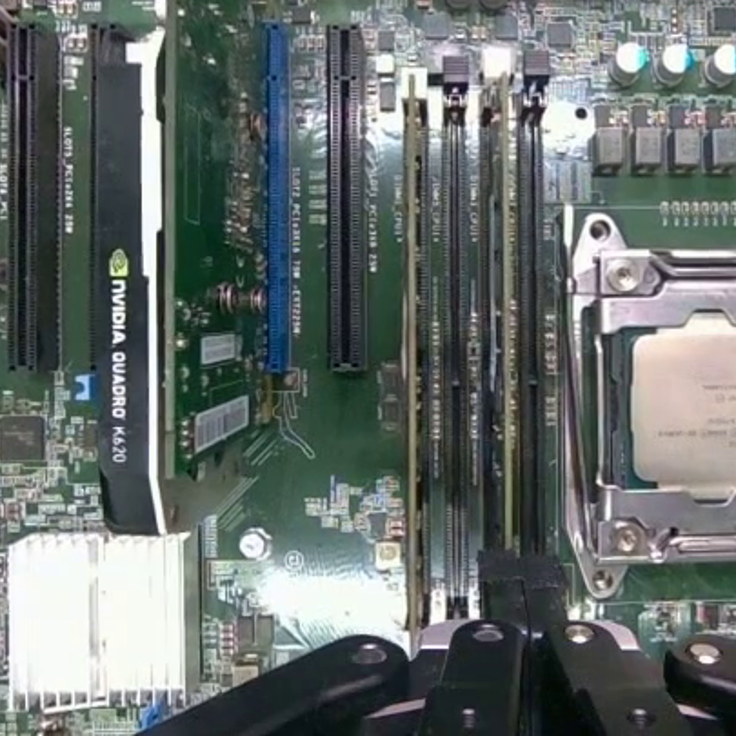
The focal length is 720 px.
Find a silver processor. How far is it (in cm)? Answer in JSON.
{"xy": [722, 402], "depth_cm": 18.9}
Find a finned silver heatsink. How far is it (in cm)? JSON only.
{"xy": [97, 616], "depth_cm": 18.0}
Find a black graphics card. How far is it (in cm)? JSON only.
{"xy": [128, 282], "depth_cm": 12.3}
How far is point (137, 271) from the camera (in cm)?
12.3
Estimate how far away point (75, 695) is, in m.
0.182
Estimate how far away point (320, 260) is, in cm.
19.4
